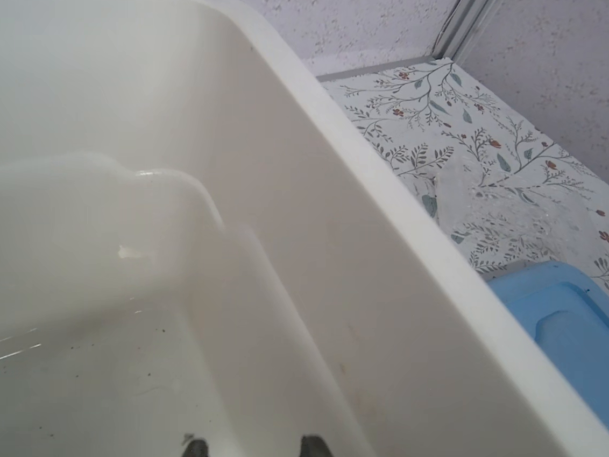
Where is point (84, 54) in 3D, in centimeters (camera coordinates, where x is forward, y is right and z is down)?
(11.5, -7.3, -5.4)

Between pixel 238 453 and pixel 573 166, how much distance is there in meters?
0.532

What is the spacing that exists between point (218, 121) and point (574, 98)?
1.983 ft

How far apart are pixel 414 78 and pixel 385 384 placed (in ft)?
1.713

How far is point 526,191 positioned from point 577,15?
26.3 cm

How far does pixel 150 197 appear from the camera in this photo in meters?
0.166

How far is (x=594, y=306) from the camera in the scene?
33.8 centimetres

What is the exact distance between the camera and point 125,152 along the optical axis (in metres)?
0.146

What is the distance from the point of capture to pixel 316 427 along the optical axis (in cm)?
12.2

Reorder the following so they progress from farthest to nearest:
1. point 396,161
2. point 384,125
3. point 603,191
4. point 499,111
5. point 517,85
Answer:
point 517,85
point 499,111
point 603,191
point 384,125
point 396,161

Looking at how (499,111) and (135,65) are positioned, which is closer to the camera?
(135,65)

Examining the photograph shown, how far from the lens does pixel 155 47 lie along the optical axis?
125 millimetres

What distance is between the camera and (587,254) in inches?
16.05

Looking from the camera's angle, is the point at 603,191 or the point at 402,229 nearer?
the point at 402,229

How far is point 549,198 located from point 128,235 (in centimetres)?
45.6

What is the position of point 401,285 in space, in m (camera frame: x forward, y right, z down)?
(0.083, 0.021, 0.012)

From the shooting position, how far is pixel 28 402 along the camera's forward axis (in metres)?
0.174

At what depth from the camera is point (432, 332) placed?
0.078 m

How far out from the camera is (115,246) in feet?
0.580

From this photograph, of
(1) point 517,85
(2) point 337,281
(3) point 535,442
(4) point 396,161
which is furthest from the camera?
(1) point 517,85

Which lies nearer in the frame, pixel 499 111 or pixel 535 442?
pixel 535 442

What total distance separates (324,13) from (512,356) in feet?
1.550

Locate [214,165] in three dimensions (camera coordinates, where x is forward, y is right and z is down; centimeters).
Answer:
(14.8, -3.8, -2.4)
